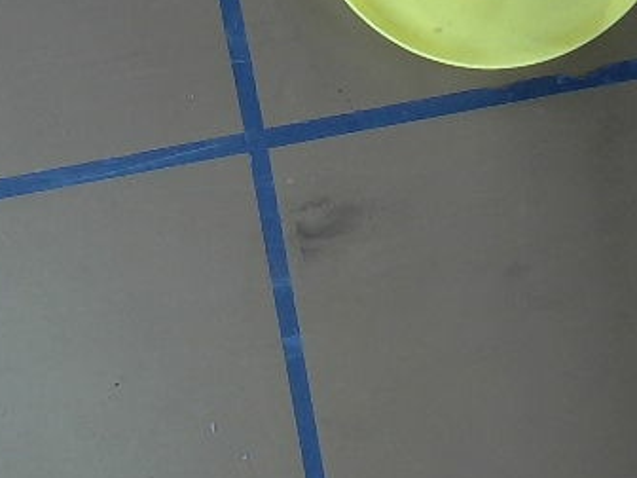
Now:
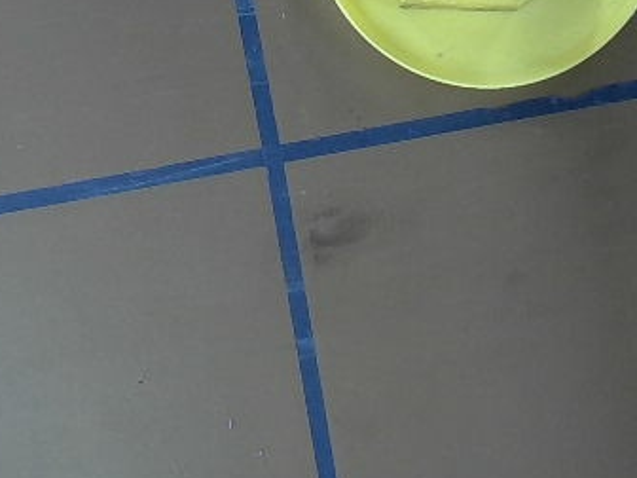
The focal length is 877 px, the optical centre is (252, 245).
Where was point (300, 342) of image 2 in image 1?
[286, 341]
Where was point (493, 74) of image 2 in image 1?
[496, 52]
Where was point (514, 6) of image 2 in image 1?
out of view
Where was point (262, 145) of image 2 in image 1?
[244, 129]
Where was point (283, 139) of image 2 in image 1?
[267, 123]
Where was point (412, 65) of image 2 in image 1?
[407, 42]
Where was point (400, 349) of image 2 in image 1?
[393, 347]
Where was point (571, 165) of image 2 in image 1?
[577, 150]
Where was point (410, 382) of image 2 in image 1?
[403, 381]
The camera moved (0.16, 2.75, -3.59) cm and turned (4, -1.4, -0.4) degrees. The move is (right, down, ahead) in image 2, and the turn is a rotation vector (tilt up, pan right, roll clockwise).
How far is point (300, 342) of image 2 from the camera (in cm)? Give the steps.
Same point in image 1: (286, 341)
Lens distortion: small
Corrected for the turn = (286, 341) rotated by (-4, 1.4, 0.4) degrees = (307, 404)
Disparity in y = 404 - 342 = 62 px
Pixels from centre = 404 - 245 = 159 px
Depth = (focal length * move down - pixels from centre * move ahead) / disparity = (877 * 2.75 - 159 * (-3.59)) / 62 = (2411.75 - (-570.81)) / 62 = 2982.56 / 62 = 48.1 cm
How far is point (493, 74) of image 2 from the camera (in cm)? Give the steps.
Same point in image 1: (496, 52)
Lens distortion: small
Corrected for the turn = (496, 52) rotated by (-4, 1.4, 0.4) degrees = (517, 116)
Disparity in y = 116 - 74 = 42 px
Pixels from centre = 116 - 245 = -129 px
Depth = (focal length * move down - pixels from centre * move ahead) / disparity = (877 * 2.75 - (-129) * (-3.59)) / 42 = (2411.75 - 463.11) / 42 = 1948.64 / 42 = 46.4 cm
